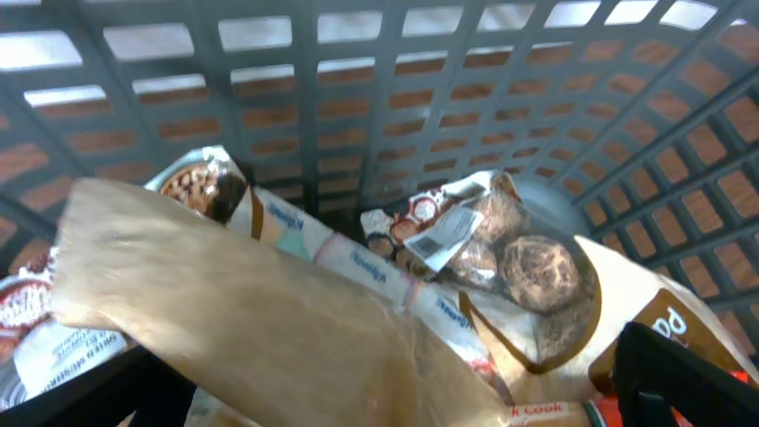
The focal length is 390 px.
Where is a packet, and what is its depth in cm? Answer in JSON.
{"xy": [549, 292], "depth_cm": 22.4}
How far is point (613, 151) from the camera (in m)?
0.271
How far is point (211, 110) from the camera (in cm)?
16.3
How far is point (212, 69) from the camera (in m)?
0.147
